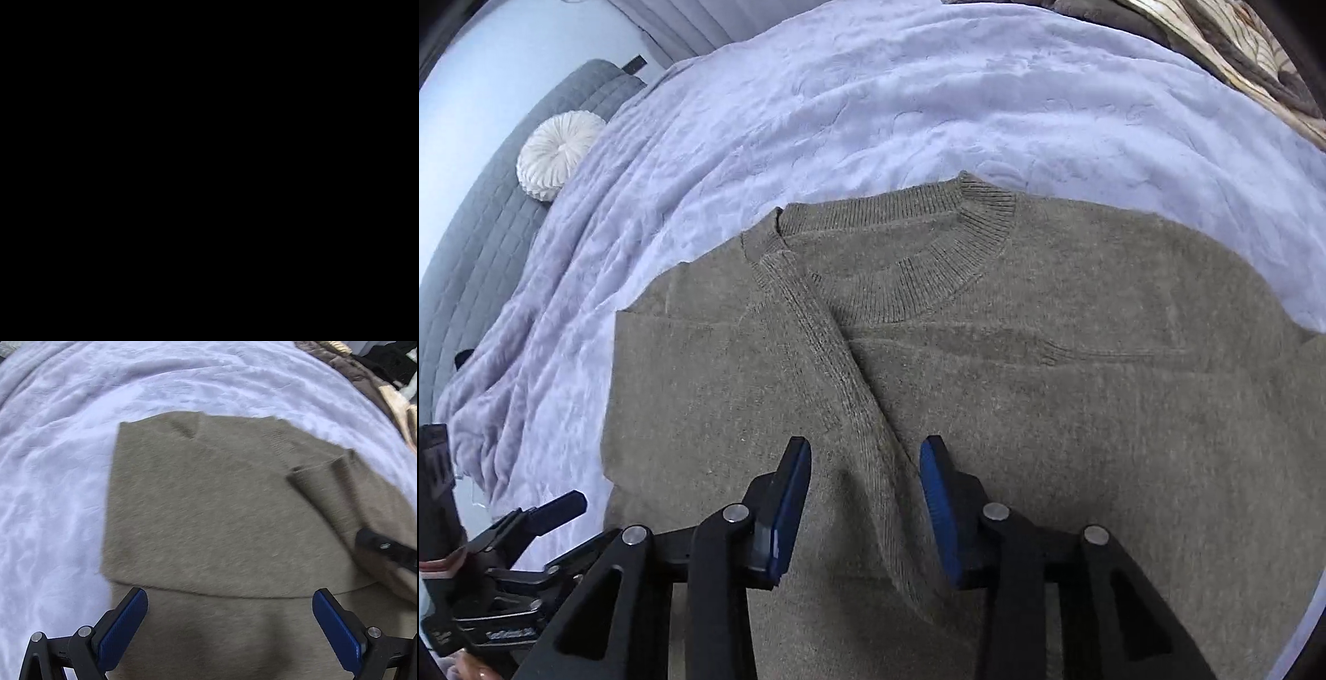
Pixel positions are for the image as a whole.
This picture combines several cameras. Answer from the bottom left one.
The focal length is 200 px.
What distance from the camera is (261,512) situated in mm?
179

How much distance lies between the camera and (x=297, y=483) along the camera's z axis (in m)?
0.195

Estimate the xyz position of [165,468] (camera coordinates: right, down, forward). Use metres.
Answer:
(-0.041, -0.040, 0.182)

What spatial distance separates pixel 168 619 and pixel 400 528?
332 mm

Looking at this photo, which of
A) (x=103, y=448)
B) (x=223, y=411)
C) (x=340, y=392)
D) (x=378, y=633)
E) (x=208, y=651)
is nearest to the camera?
(x=378, y=633)

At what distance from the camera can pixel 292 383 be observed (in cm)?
28.0

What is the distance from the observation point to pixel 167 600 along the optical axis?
0.453 feet

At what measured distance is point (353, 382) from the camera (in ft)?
1.255

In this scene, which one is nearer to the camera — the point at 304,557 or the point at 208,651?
the point at 208,651

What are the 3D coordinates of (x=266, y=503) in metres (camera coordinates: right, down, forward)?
(0.055, -0.007, 0.184)

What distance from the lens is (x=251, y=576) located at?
0.152 m

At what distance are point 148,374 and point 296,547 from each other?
0.330m

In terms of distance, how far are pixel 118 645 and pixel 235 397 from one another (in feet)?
0.958

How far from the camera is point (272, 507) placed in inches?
7.21

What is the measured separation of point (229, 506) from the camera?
178 mm

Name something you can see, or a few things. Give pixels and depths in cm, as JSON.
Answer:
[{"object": "sweater", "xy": [211, 512], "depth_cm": 17.4}, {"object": "sleeve", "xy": [334, 498], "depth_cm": 18.3}, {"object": "pale lilac quilted bedspread", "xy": [130, 376], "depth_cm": 26.4}]

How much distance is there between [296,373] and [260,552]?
424 mm

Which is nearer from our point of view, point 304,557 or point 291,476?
point 304,557
